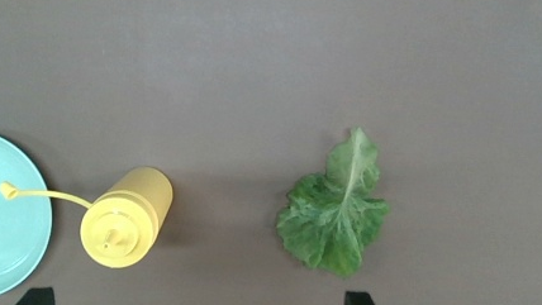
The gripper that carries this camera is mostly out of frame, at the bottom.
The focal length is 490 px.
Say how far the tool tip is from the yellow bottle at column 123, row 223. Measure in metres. 0.259m
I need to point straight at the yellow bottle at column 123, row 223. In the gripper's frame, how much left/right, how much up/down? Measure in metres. Left: 0.082m / down: 0.050m
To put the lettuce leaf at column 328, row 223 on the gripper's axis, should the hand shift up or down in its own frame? Down
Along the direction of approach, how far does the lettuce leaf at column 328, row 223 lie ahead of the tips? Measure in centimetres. 38.4cm
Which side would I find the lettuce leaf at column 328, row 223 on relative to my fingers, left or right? Right
